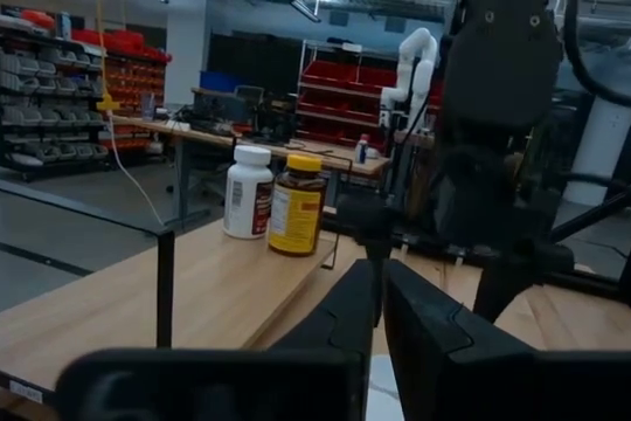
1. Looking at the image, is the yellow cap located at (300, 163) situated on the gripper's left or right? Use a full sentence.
Horizontally, the yellow cap located at (300, 163) is offset from the gripper to the left.
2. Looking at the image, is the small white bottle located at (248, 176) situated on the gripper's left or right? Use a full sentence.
Horizontally, the small white bottle located at (248, 176) is offset from the gripper to the left.
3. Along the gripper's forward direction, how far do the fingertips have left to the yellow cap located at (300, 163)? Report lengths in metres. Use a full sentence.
The axial distance from the jaws to the yellow cap located at (300, 163) is 0.398 m.
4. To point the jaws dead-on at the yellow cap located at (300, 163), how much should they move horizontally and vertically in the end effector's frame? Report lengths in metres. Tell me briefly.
Shift 0.075 m to the left and 0.052 m down.
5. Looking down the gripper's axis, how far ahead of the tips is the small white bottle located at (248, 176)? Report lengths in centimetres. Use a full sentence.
The along-axis distance from the fingertips to the small white bottle located at (248, 176) works out to 41.7 cm.
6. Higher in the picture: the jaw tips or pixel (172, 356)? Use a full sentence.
The jaw tips are higher in the picture.
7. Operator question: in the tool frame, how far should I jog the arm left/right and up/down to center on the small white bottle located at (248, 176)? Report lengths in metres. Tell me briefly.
You'd move 0.151 m to the left and 0.074 m down.
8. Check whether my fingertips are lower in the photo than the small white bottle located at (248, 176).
Yes.
